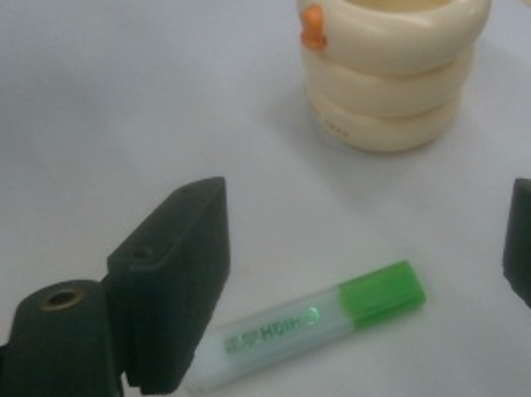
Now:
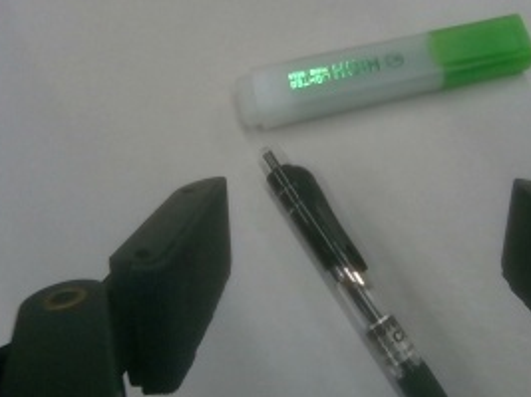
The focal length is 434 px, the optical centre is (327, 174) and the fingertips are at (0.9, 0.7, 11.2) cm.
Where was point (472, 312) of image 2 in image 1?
out of view
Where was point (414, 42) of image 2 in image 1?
[328, 297]
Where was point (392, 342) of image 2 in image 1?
out of view
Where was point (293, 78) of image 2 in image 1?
[229, 343]
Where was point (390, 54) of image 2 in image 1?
[309, 311]
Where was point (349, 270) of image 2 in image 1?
out of view
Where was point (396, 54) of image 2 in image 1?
[314, 310]
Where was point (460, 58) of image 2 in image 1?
[366, 307]
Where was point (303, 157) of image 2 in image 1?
out of view
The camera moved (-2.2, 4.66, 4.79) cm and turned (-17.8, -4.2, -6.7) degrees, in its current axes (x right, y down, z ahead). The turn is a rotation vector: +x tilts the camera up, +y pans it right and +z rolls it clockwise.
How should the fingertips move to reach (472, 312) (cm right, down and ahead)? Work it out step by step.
In image 1: out of view, so can't triangulate
Depth by eye ≈ 15.6 cm
Right of the camera = (x - centre x) * depth / focal length = (472 - 327) * 15.6 / 434 = 5.2 cm
Down from the camera = (y - centre y) * depth / focal length = (312 - 174) * 15.6 / 434 = 5.0 cm
From the fingertips = (right, down, depth) - fingertips = (5.2, 5.0, 15.6) - (0.9, 0.7, 11.2) = (4.3, 4.3, 4.4) cm
Is that point where the fingertips would close? no
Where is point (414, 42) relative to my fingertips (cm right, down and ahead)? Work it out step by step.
In image 1: (328, 297)
Lens distortion: small
Without the rotation = (328, 297) rotated by (17.8, 4.2, 6.7) degrees = (353, 161)
Parallax in y = 161 - 42 = 119 px
Pixels from centre = 161 - 174 = -13 px
Depth = (focal length * move down - pixels from centre * move ahead) / parallax = (434 * 4.66 - (-13) * 4.79) / 119 = (2022.44 - (-62.27)) / 119 = 2084.71 / 119 = 17.5 cm
Right of the camera = (x - centre x) * depth / focal length = (414 - 327) * 17.5 / 434 = 3.5 cm
Down from the camera = (y - centre y) * depth / focal length = (42 - 174) * 17.5 / 434 = -5.3 cm
From the fingertips = (right, down, depth) - fingertips = (3.5, -5.3, 17.5) - (0.9, 0.7, 11.2) = (2.6, -6.0, 6.3) cm
Is that point where the fingertips would close? no
